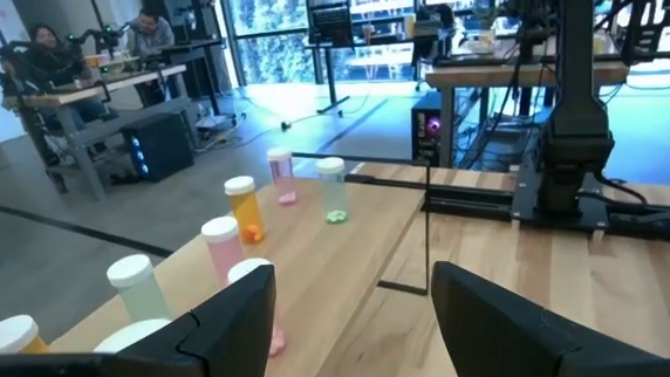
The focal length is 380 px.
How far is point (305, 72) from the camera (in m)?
4.794
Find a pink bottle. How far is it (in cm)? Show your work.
Pixel: (221, 227)
Edges: (211, 256), (241, 245)
Size in the image = sqrt((241 - 211)^2 + (256 - 245)^2) = 32 px
Real size: about 2.3 cm
Distance = focal length * real size / size in the image = 380 * 2.3 / 32 = 27.3 cm
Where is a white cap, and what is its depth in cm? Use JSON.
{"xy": [7, 337], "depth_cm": 19.8}
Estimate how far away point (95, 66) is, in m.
2.990
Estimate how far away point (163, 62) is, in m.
3.497
